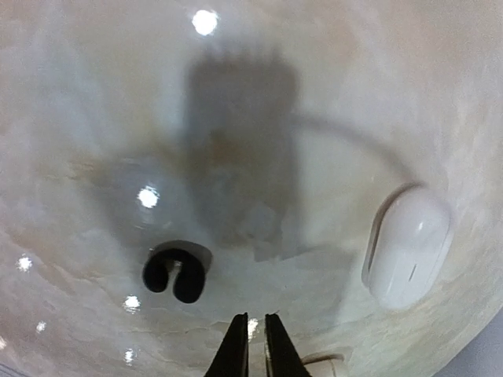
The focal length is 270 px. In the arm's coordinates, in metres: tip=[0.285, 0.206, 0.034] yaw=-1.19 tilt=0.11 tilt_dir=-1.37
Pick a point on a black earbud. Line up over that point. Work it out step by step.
Black earbud: at (191, 279)
Where the gripper would land: (248, 274)
Gap right in the image ≈ -0.024 m
Gap up in the image ≈ 0.007 m
Image right, in the arm's axes = (cos(yaw), sin(yaw)) = (cos(-1.19), sin(-1.19)) = (0.372, -0.928)
Image up, in the arm's axes = (-sin(yaw), cos(yaw)) = (0.928, 0.372)
Move = gap right · image right + gap up · image up = -0.024 · (0.372, -0.928) + 0.007 · (0.928, 0.372) = (-0.002, 0.025) m
Goal = tip + move = (0.285, 0.206) + (-0.002, 0.025) = (0.283, 0.231) m
Distance to move = √((-0.002)² + 0.025²) = 0.025 m
Lined up to begin with (within 0.02 m)? 0.025 ≥ 0.02, so no
